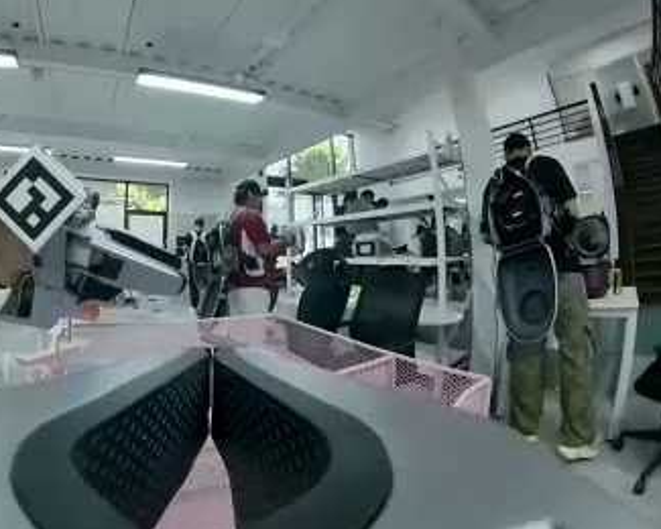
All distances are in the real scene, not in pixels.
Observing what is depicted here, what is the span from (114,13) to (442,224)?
2936mm

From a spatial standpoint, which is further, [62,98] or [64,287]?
[62,98]

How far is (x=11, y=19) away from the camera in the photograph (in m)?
0.95

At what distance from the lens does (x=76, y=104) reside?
7.948 feet

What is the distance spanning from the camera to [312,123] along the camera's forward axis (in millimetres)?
3961

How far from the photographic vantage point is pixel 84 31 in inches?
55.43

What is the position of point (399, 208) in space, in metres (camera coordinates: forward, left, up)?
(2.649, -0.584, 0.448)

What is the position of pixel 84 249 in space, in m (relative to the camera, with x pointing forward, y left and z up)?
(0.206, 0.205, 0.004)

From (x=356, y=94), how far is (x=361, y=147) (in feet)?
10.23

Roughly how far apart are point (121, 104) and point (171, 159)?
1.51 m

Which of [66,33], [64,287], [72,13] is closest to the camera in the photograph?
[64,287]

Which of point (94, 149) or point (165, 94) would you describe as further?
point (94, 149)

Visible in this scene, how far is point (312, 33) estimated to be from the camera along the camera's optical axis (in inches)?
84.20

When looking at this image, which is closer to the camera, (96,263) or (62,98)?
(96,263)

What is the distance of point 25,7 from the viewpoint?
0.93 metres

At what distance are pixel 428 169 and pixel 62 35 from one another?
3527 millimetres

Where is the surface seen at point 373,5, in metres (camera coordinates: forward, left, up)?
(1.886, -0.469, 1.860)

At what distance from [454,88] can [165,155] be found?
3962 millimetres

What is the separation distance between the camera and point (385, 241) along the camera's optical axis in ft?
10.30

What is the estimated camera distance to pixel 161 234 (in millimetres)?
4276

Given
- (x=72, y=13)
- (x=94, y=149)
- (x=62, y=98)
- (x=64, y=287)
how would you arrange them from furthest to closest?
(x=94, y=149)
(x=62, y=98)
(x=72, y=13)
(x=64, y=287)

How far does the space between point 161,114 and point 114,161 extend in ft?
4.56

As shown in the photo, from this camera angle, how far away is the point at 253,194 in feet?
7.38
